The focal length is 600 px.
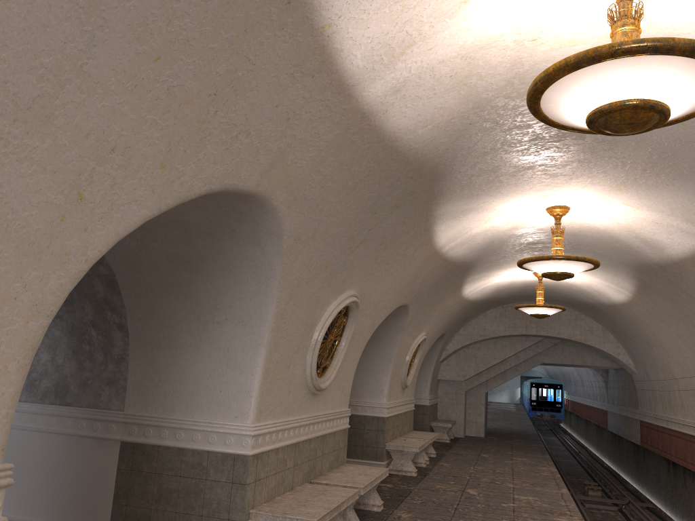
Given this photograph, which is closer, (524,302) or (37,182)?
(37,182)

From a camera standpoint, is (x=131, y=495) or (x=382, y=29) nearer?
(x=382, y=29)

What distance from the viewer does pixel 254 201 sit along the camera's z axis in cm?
415

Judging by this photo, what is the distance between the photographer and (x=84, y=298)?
565cm

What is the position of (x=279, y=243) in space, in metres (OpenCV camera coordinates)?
(-0.53, -0.13, 4.72)

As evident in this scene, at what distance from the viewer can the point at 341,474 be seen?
730cm

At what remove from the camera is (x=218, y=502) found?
204 inches

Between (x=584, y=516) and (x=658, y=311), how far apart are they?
4.65 meters

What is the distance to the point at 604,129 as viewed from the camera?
317cm

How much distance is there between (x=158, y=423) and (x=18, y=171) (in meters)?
3.59

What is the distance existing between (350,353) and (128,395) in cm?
314

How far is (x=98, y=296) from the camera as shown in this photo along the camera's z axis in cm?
559

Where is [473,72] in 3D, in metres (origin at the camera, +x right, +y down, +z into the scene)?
(0.88, -1.32, 4.22)

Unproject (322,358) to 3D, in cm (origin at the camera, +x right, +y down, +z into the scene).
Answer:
(-28, 112, 685)

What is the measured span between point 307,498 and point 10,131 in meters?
4.62

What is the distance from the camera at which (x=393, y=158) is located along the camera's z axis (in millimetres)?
5004

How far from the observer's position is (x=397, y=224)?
6450 mm

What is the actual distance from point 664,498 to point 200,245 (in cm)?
1381

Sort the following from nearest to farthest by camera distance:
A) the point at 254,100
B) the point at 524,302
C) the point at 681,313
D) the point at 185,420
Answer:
the point at 254,100, the point at 185,420, the point at 681,313, the point at 524,302

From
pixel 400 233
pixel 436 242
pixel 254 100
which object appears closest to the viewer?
pixel 254 100

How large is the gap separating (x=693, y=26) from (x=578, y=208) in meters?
4.21

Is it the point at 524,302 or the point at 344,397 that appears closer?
the point at 344,397

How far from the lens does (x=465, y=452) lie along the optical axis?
14.5 m
